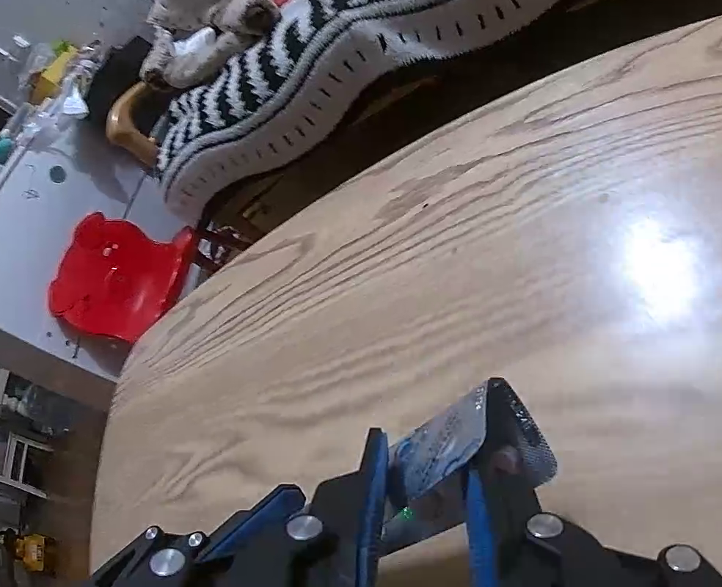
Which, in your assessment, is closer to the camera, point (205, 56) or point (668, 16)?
point (668, 16)

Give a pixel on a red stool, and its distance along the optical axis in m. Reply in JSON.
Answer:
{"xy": [118, 278], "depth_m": 1.144}

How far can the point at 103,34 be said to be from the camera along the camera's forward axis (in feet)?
4.088

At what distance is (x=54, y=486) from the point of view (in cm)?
264.3

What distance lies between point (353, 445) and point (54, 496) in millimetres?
3672

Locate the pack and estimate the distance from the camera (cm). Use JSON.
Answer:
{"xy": [441, 447], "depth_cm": 11.9}

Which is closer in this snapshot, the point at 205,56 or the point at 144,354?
the point at 144,354

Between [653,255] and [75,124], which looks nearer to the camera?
[653,255]

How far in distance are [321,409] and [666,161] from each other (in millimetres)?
233

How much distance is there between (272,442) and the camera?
0.277m

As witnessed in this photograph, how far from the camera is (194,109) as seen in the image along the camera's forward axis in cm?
86.2

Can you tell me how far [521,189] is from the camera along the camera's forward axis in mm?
230

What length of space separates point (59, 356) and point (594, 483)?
4.218 ft

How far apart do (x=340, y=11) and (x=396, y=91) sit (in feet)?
0.553

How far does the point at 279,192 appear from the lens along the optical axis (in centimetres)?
92.7

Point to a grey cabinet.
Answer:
[12, 219]

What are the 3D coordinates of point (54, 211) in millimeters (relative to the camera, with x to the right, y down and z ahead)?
(-953, -269, 1138)

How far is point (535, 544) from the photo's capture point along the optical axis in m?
0.069

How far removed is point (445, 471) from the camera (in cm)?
11.1

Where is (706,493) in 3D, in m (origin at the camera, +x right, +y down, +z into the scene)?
(0.117, 0.068, 0.109)
